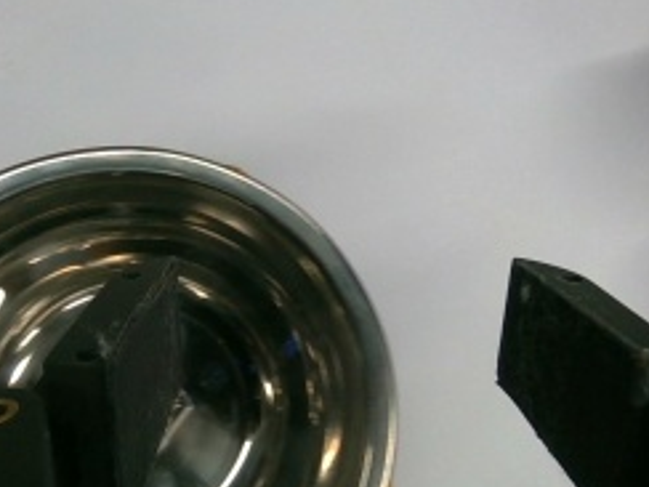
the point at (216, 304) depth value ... 0.187 metres
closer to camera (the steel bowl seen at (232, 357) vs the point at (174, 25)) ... the steel bowl seen at (232, 357)
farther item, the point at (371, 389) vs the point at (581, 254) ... the point at (581, 254)
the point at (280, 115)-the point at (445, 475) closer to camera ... the point at (445, 475)
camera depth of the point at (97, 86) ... 0.218 metres
